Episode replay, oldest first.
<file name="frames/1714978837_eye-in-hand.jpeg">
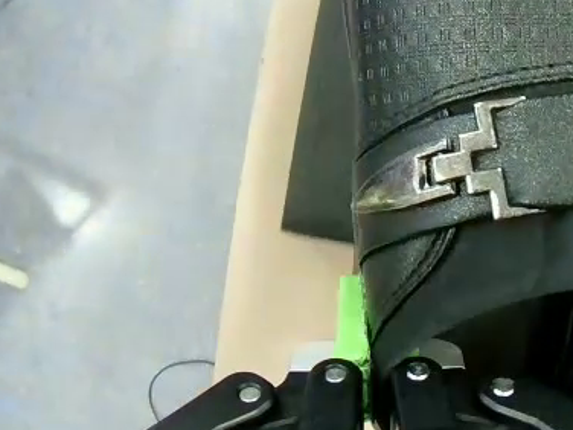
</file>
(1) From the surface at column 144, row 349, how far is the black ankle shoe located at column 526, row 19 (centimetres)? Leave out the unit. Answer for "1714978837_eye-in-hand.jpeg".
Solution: 125.2
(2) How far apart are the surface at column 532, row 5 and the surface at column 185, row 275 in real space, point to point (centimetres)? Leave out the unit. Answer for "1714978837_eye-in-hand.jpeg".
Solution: 118.2
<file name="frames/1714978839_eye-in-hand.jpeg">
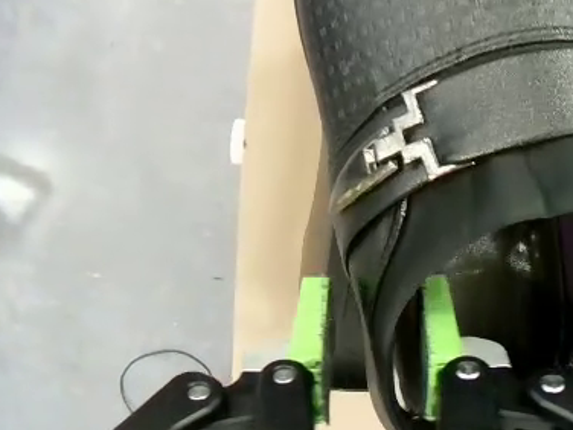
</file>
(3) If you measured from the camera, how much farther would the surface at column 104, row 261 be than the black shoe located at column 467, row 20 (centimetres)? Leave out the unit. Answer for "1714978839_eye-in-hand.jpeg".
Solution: 104.1
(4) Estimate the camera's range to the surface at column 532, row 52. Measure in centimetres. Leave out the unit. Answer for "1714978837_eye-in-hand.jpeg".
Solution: 8.9
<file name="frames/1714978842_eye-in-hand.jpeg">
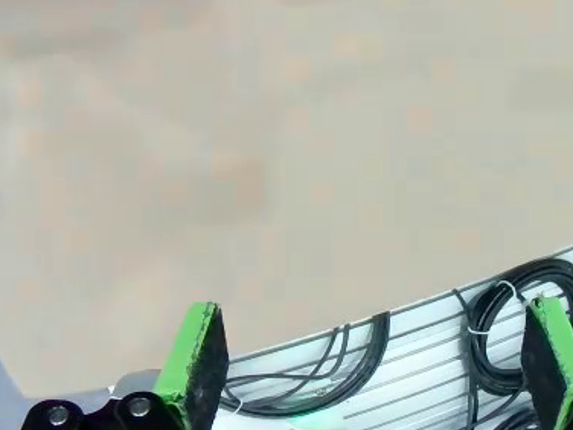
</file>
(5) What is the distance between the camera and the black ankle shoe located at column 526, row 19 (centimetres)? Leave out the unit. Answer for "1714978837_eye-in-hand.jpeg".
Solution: 8.9
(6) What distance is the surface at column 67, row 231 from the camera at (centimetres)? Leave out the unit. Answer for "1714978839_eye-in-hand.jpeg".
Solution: 115.4
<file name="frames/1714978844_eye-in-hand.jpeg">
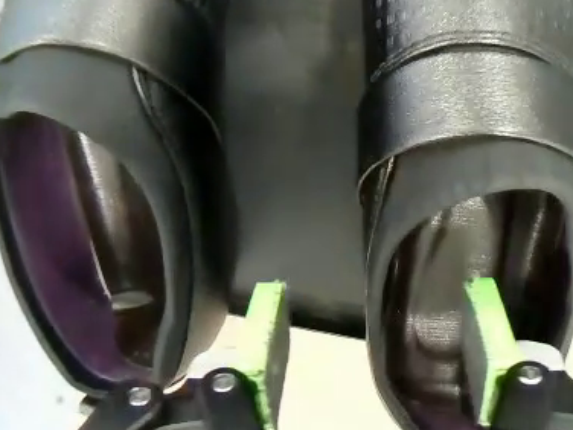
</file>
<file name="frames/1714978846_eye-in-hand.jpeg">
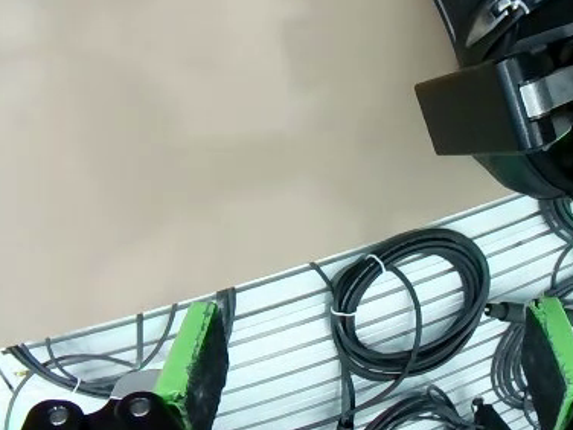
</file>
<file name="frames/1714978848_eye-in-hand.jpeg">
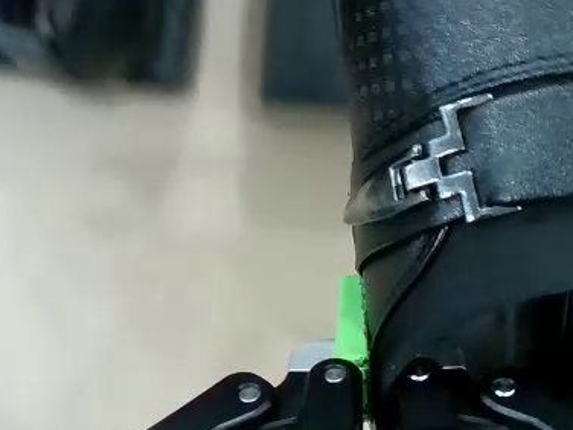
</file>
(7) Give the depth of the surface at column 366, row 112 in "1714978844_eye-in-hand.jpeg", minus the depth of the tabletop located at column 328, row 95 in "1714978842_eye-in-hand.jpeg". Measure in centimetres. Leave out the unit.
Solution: -22.4
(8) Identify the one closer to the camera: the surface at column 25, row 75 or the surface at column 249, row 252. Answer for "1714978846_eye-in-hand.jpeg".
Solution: surface at column 25, row 75
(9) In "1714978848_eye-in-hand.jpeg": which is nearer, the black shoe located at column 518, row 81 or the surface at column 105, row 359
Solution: black shoe located at column 518, row 81
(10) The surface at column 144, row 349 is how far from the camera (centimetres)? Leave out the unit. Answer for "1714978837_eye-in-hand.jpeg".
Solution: 123.0
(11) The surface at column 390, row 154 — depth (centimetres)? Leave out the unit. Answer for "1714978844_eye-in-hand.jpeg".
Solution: 12.8
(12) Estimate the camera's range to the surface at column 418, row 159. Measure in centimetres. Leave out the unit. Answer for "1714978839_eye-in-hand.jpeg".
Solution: 11.9
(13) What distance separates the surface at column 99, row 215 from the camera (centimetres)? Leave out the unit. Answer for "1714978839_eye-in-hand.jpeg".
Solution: 115.1
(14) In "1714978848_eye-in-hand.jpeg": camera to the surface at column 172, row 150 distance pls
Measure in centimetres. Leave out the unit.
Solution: 34.2
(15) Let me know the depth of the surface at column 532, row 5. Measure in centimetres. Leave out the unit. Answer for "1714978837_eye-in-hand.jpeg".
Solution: 8.8
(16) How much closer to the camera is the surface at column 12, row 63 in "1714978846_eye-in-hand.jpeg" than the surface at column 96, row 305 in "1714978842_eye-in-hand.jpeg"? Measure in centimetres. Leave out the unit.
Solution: 11.2
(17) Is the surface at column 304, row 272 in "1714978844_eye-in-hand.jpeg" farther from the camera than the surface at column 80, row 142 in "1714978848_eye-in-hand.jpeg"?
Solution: nope
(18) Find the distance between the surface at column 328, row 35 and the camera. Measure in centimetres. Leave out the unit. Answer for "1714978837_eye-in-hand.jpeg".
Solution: 25.6
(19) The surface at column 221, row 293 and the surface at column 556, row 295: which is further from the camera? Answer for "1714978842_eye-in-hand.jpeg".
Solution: surface at column 556, row 295
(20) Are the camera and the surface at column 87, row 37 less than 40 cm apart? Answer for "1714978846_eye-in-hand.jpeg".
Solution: yep
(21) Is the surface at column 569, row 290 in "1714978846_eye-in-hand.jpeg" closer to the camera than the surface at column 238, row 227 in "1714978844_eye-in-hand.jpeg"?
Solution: nope
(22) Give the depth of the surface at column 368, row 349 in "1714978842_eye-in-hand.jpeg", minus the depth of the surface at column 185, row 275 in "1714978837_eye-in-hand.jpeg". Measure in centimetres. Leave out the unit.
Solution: -63.8
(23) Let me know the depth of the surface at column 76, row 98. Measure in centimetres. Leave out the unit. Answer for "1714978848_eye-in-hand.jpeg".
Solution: 34.1
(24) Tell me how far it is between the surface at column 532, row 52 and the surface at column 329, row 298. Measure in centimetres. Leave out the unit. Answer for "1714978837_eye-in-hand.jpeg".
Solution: 25.8
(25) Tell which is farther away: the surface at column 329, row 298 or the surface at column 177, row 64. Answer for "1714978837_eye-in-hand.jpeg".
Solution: surface at column 177, row 64
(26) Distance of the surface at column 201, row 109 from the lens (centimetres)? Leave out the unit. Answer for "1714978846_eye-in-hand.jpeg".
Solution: 30.7
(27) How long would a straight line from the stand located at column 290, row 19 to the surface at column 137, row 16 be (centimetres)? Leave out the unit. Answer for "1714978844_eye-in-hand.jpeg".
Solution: 8.3
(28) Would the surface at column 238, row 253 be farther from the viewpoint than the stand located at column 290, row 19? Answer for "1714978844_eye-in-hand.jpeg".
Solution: yep
